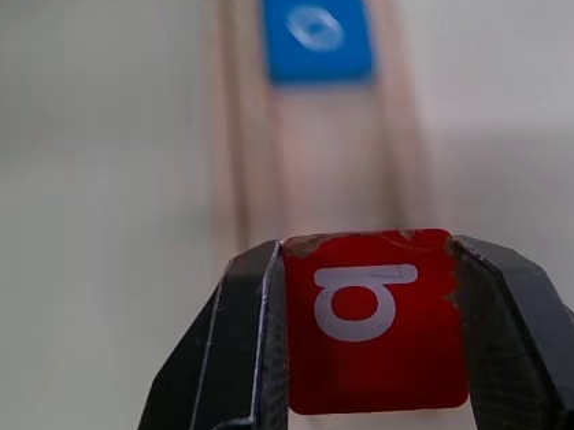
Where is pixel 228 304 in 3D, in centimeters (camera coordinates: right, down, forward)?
(-0.8, 1.2, 7.4)

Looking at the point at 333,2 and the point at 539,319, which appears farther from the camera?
the point at 333,2

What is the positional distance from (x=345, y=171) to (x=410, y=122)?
25 mm

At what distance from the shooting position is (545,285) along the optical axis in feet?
0.23

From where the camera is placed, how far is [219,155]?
15.4cm

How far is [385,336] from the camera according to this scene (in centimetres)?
9.5

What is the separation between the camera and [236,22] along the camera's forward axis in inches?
6.51

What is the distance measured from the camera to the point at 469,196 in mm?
148

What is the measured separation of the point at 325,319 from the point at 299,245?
15 millimetres

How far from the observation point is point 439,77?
16.2cm

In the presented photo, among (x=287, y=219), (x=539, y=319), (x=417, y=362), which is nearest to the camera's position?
(x=539, y=319)

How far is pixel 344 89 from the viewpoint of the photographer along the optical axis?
0.514 feet

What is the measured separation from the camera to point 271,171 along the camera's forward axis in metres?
0.15

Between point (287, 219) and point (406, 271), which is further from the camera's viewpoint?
point (287, 219)

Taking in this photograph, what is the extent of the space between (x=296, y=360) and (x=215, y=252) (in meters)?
0.06

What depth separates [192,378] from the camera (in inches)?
2.51

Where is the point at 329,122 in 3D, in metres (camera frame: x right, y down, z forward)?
(0.012, -0.026, 0.153)

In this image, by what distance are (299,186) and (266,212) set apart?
0.01 metres

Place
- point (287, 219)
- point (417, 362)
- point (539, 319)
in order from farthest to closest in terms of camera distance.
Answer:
1. point (287, 219)
2. point (417, 362)
3. point (539, 319)

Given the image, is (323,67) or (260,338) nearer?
(260,338)

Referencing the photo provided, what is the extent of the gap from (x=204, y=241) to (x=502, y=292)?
0.09 meters

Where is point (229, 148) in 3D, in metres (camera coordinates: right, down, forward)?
(-0.016, -0.019, 0.154)
